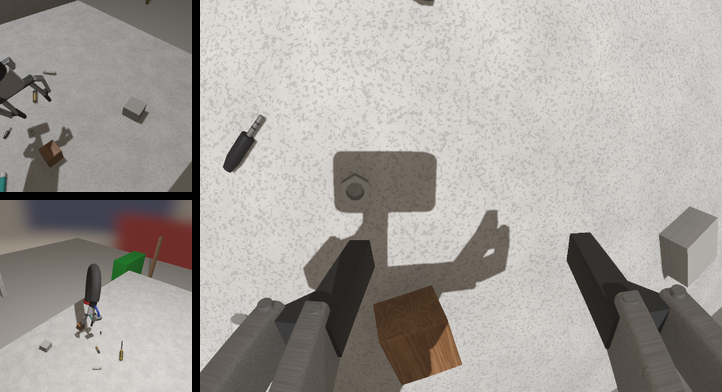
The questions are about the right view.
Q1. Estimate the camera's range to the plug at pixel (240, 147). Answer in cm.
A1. 15.5 centimeters

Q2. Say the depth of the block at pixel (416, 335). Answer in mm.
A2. 182 millimeters

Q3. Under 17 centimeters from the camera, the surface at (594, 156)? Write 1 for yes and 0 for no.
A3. 0

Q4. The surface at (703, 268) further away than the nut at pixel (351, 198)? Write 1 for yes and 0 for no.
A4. 1

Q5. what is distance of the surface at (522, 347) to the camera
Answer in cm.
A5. 27.3 centimeters

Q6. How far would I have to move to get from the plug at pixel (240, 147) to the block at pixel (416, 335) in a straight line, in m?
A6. 0.147 meters

